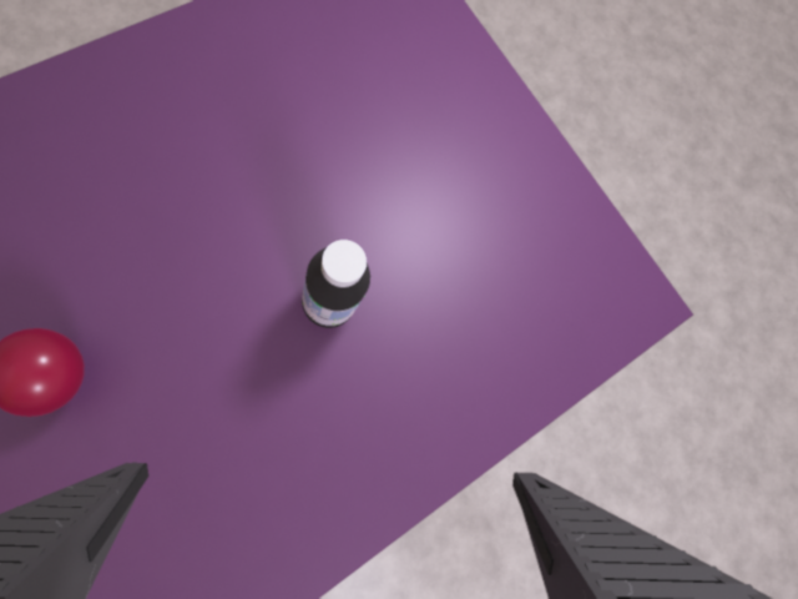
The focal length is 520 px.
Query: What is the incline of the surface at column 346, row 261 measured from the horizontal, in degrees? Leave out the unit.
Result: 0
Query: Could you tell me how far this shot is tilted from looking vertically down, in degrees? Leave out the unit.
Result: 18
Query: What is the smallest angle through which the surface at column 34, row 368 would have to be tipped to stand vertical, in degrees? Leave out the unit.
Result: 67
